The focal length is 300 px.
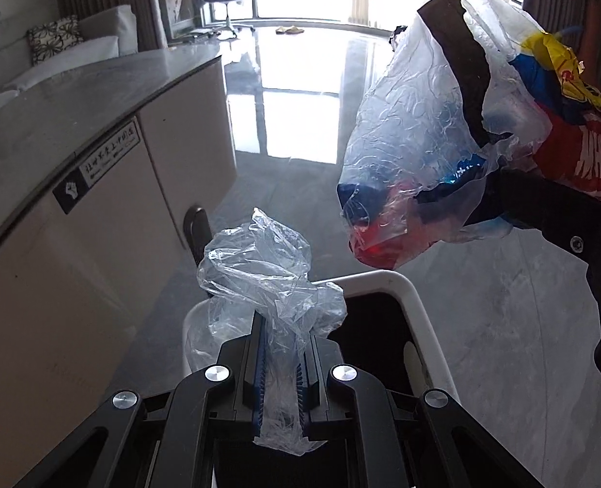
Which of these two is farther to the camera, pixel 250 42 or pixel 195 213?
pixel 250 42

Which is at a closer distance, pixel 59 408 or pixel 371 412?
pixel 371 412

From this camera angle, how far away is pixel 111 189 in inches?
9.99

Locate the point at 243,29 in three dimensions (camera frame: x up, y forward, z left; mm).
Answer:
(2544, 2839, 618)

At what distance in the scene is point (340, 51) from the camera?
206.0cm

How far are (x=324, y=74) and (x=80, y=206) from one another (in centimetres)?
174.0

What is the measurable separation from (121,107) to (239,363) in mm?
290

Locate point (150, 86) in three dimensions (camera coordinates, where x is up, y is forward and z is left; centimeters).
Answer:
(18.5, 28.1, 16.9)

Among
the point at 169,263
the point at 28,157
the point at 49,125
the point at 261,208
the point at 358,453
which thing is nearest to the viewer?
the point at 358,453

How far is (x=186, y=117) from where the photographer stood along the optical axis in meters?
0.34

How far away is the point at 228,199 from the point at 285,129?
460 millimetres

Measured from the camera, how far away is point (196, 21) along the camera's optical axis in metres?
2.88

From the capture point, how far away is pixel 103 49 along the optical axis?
1.24 m

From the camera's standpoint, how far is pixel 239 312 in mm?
114

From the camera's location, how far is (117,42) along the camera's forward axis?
133.7cm

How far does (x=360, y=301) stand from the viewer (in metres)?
0.27

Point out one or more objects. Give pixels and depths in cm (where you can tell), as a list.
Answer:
- white-rimmed trash bin (410, 298): 25.4 cm
- crumpled clear plastic bag (265, 270)
- grey stone-topped counter (48, 115): 27.0 cm

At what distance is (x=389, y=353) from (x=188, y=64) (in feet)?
1.41
